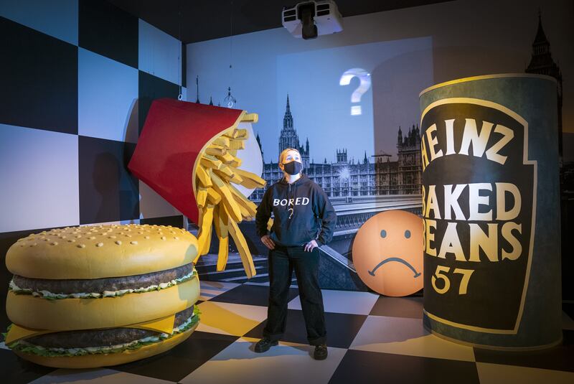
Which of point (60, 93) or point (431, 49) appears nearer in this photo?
point (60, 93)

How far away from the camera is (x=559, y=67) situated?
11.0ft

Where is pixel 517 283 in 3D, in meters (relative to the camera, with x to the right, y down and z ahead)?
(1.38, 0.55, 2.49)

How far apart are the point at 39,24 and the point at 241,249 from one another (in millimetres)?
2192

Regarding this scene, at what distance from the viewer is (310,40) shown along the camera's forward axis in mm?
4074

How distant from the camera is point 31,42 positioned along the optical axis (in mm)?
2898

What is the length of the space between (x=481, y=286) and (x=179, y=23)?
3.51m

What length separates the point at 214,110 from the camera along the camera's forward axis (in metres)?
3.31

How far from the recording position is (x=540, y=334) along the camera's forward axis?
8.14ft

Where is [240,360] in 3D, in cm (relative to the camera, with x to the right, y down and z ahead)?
(-26, 94, 231)

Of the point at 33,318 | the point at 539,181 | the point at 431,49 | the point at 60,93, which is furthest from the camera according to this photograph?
the point at 431,49

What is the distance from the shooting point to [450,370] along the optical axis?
7.08ft

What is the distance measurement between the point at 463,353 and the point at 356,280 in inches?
60.3

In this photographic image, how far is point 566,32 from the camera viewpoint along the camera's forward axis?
10.9 feet

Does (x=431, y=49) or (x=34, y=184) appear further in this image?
(x=431, y=49)

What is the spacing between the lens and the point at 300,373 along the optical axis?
6.98 feet

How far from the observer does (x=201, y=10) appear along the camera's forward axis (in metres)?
3.82

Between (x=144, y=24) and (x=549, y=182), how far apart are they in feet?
11.9

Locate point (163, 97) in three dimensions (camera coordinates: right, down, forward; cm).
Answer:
(-125, -96, 421)

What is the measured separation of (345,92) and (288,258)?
2.07 metres

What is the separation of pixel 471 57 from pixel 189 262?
9.45ft

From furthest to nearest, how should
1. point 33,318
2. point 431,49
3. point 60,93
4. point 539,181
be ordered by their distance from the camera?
1. point 431,49
2. point 60,93
3. point 539,181
4. point 33,318
